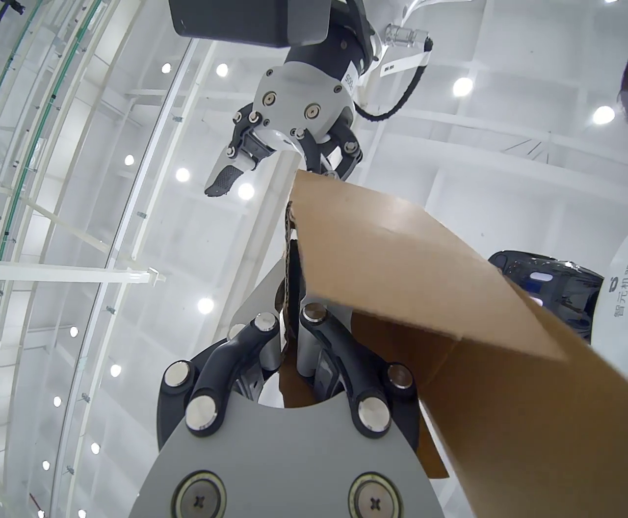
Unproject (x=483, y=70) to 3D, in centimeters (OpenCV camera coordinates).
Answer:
(229.3, -227.3, 270.7)

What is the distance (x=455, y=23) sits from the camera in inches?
111.24

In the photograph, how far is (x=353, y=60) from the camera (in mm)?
148

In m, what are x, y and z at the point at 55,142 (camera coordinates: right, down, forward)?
(-3.751, -1.632, 3.284)

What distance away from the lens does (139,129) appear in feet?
12.486

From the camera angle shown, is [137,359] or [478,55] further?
[137,359]

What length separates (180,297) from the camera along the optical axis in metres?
3.852

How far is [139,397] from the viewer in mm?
3794

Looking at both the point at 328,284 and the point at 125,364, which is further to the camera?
the point at 125,364

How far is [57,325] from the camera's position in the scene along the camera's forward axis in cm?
370.1

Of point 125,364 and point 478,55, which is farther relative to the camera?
point 125,364

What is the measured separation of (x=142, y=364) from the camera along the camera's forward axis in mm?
3827

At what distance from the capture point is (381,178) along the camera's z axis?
3.174 meters

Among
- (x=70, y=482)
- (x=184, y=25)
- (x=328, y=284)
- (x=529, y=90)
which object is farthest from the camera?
(x=70, y=482)

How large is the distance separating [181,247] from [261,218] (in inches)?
56.67

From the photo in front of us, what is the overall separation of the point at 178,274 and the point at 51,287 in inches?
77.87

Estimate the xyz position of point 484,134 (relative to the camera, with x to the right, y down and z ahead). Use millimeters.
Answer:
(2226, -1410, 2707)

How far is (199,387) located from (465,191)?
11.114 feet

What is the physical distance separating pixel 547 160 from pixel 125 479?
789.4 cm

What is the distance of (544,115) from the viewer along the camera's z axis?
2429 millimetres

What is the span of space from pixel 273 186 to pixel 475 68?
3128 millimetres

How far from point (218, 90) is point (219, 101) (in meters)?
0.187

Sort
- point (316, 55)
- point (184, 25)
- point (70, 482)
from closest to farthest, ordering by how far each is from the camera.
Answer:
point (184, 25) < point (316, 55) < point (70, 482)
